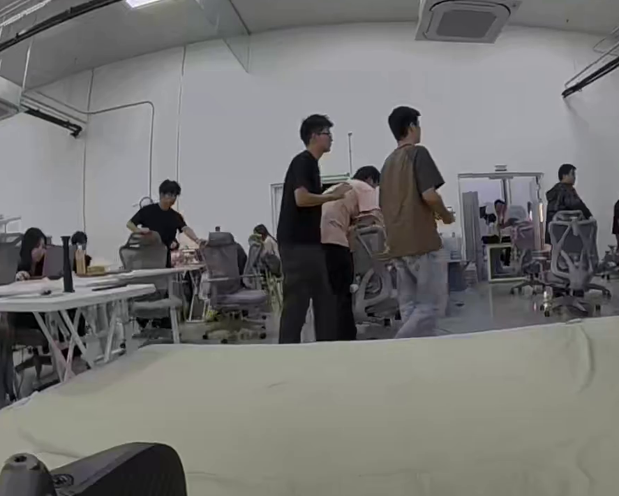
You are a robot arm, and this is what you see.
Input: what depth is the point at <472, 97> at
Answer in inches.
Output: 269.5 inches
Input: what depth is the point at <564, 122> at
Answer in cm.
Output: 650.0 centimetres
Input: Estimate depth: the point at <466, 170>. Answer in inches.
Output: 271.1 inches
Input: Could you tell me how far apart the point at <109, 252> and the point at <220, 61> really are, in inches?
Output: 178.6 inches
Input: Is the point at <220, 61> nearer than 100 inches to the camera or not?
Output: nope
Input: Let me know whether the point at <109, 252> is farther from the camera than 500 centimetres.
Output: yep
